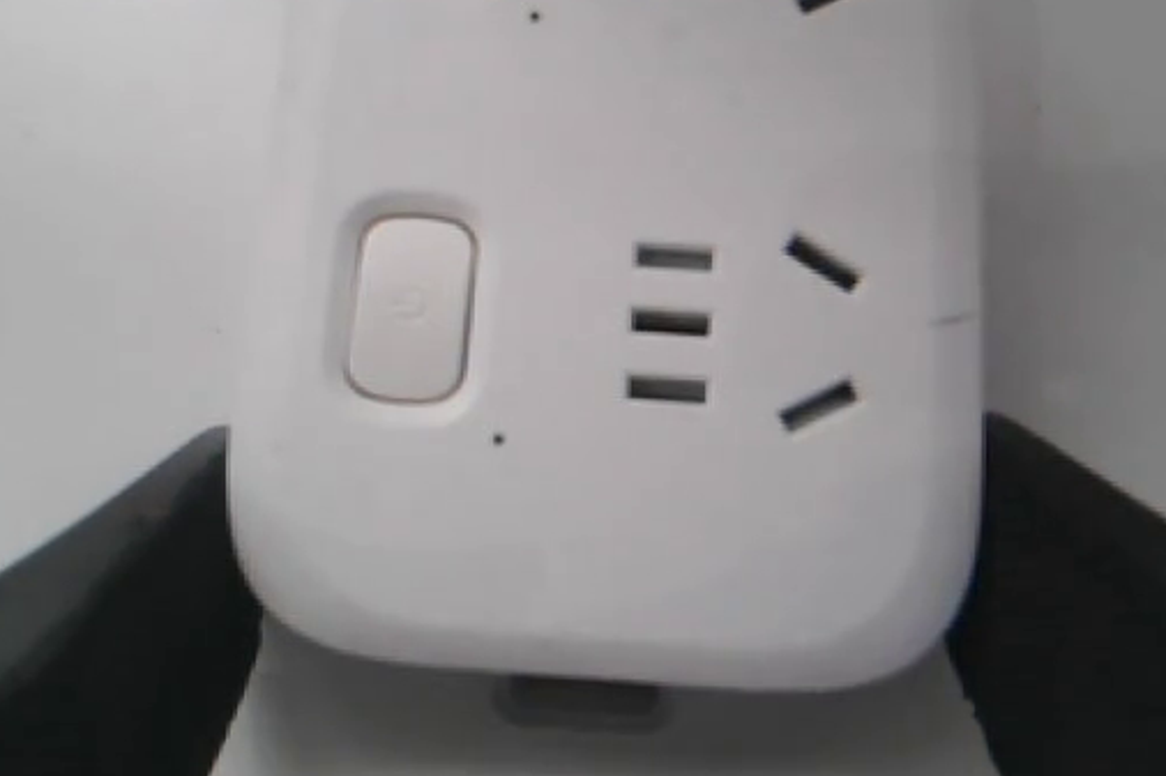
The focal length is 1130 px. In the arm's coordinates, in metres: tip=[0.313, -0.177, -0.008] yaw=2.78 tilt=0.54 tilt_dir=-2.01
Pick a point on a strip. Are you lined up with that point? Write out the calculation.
Strip: pixel (618, 530)
Spot straight below the gripper: (605, 548)
Error right in the picture ≈ 0.000 m
Error up in the picture ≈ 0.004 m
Picture right, in the arm's axes = (cos(yaw), sin(yaw)) = (cos(2.78), sin(2.78)) = (-0.935, 0.354)
Picture up, in the arm's axes = (-sin(yaw), cos(yaw)) = (-0.354, -0.935)
Move = error right × picture right + error up × picture up = 0.000 × (-0.935, 0.354) + 0.004 × (-0.354, -0.935) = (-0.001, -0.004) m
Target = tip + move = (0.313, -0.177) + (-0.001, -0.004) = (0.312, -0.181) m
Length of the move = √((-0.001)² + (-0.004)²) = 0.004 m
Lined up (within 0.02 m)? 0.004 < 0.02, so yes
